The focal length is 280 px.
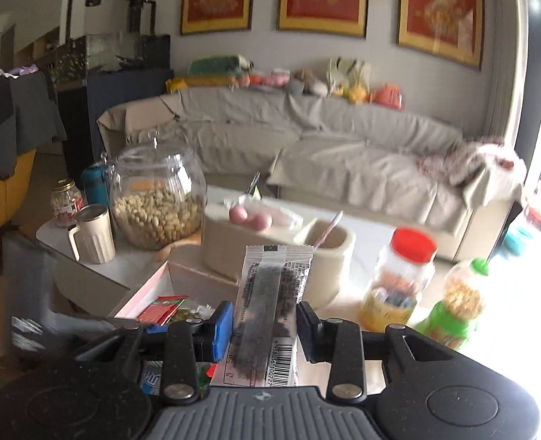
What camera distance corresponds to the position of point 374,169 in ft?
4.54

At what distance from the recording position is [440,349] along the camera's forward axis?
69 mm

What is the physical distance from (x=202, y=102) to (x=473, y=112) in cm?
212.3

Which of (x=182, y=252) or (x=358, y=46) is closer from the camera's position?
(x=182, y=252)

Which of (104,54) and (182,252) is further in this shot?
(104,54)

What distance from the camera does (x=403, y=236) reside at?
348 millimetres

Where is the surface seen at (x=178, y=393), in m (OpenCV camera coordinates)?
(-0.020, 0.038, 0.051)

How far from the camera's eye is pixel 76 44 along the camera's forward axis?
1377 mm

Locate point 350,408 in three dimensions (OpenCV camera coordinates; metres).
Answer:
(0.017, 0.039, 0.048)

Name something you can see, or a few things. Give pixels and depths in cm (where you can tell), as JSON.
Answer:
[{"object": "clear snack packet", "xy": [270, 307]}, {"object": "beige cloth cover", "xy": [335, 150], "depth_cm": 155.5}]

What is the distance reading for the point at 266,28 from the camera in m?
1.91

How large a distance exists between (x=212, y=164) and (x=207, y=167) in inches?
1.50

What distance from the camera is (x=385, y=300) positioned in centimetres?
36.0

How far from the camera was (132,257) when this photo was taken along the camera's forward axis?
0.69 metres

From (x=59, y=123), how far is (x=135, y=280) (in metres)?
1.20

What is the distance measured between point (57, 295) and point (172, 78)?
6.781 ft

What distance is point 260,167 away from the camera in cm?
155.0

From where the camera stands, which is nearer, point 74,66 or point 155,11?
point 74,66
